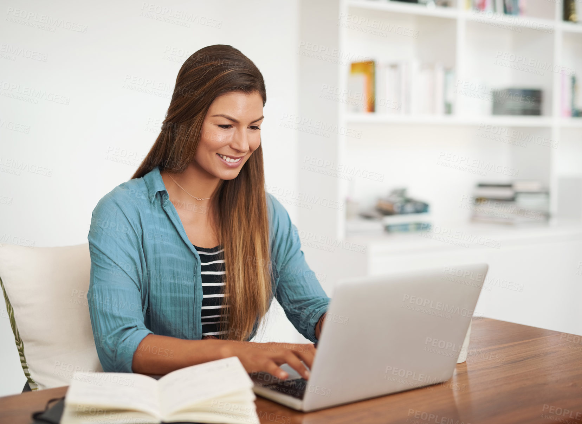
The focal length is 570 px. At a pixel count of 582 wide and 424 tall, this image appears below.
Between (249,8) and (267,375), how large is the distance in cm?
212

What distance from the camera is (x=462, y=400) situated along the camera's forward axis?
38.9 inches

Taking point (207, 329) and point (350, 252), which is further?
point (350, 252)

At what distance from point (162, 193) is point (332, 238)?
1338 mm

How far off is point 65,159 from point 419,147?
1899 mm

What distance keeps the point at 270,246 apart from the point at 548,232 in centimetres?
199

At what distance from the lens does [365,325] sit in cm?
91

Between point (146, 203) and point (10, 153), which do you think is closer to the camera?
point (146, 203)

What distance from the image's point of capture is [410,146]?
3236mm

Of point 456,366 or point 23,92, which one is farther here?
point 23,92

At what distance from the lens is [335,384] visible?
92 cm

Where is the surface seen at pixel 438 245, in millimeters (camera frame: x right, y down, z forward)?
(722, 162, 2783)

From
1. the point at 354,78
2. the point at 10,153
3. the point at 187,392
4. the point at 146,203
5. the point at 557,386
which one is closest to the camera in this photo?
the point at 187,392

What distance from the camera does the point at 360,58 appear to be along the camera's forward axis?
3.05 metres

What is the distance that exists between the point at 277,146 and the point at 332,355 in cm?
207

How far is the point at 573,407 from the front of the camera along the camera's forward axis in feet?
3.15

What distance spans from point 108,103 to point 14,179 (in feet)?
1.63

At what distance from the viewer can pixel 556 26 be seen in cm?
321

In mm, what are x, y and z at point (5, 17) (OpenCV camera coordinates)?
(-1120, -764, 2238)

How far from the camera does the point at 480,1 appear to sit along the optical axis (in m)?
3.06

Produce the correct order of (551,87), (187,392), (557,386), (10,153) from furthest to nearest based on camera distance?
1. (551,87)
2. (10,153)
3. (557,386)
4. (187,392)

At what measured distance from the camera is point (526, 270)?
3.00 metres

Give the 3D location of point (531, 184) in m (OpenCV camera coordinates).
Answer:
(1.37, -0.16, 3.25)
